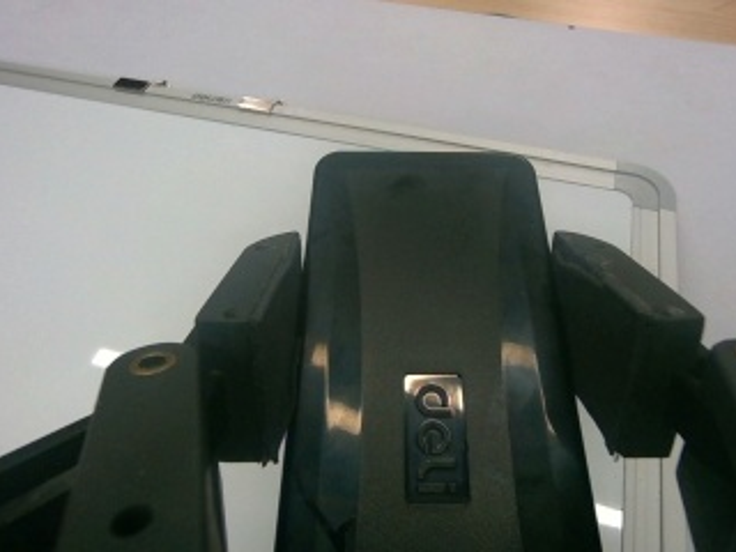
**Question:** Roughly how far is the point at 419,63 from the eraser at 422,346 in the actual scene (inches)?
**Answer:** approximately 9.8 inches

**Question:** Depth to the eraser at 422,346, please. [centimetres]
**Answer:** approximately 8.2 centimetres

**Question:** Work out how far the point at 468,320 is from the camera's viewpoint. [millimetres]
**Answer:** approximately 84 millimetres

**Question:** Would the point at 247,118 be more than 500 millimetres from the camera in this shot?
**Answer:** nope

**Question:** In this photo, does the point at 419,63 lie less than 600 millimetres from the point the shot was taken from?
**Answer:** yep

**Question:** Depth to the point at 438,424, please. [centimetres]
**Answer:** approximately 7.5 centimetres

